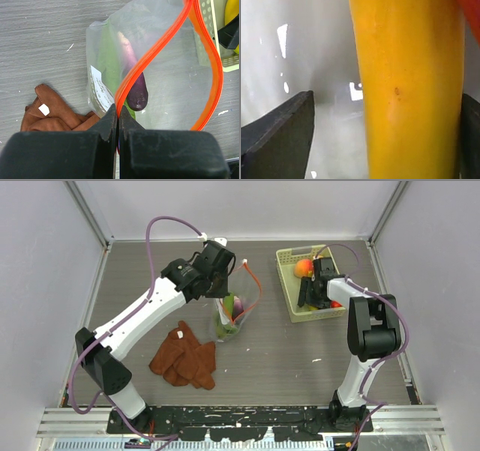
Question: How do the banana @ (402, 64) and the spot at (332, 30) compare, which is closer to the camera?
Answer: banana @ (402, 64)

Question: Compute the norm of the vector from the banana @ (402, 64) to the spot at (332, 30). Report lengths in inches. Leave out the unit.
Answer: 2.0

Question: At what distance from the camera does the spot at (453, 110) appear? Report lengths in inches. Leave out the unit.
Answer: 4.4

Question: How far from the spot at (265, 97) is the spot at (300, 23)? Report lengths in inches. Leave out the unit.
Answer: 1.6

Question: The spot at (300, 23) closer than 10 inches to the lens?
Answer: Yep

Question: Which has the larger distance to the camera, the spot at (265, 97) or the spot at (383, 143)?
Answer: spot at (265, 97)

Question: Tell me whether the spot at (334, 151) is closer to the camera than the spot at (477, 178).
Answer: Nope

